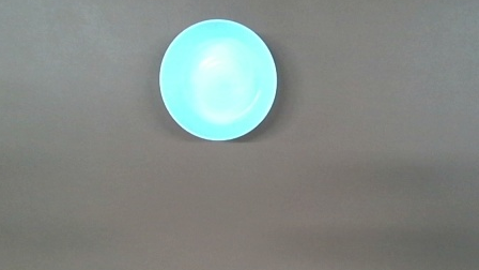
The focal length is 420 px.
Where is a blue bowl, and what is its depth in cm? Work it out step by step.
Position in the image: (218, 79)
Edge pixels: (218, 19), (218, 140)
Size in pixels = 140 - 19 = 121 px
Actual size: about 12.2 cm
Depth = focal length * actual size / size in pixels = 420 * 12.2 / 121 = 42.3 cm
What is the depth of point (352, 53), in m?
0.446
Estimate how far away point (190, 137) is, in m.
0.480
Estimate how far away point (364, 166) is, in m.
0.474
